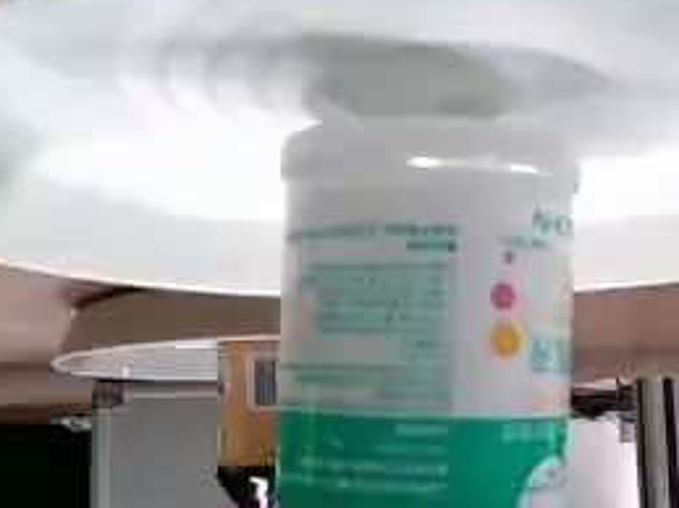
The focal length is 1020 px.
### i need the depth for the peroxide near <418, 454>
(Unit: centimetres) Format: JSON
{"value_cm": 12.9}

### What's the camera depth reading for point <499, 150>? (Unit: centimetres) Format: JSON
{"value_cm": 13.3}

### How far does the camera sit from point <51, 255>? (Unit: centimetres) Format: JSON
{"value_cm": 19.4}

